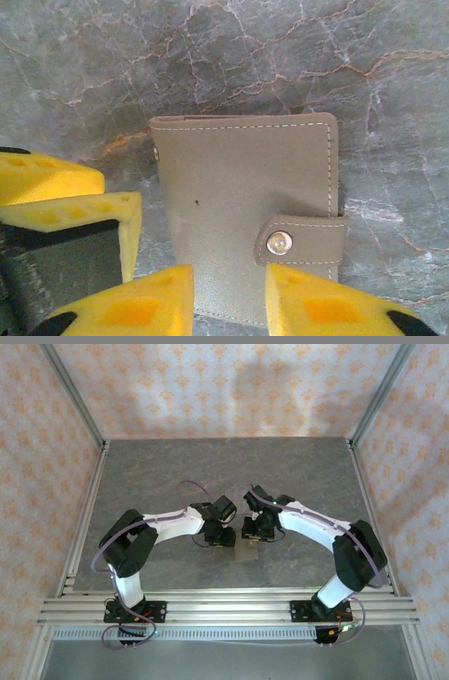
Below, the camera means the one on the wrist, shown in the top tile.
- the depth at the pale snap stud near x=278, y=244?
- Approximately 12.4 cm
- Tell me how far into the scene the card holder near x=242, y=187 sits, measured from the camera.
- Approximately 12.8 cm
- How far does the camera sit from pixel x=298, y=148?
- Approximately 11.5 cm
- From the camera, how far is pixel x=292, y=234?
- Approximately 12.3 cm
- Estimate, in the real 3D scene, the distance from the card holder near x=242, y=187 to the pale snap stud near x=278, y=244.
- Approximately 2.7 cm
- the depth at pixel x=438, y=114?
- Approximately 11.1 cm
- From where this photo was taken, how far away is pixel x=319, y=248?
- Approximately 12.4 cm
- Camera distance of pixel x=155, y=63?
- Approximately 13.9 cm
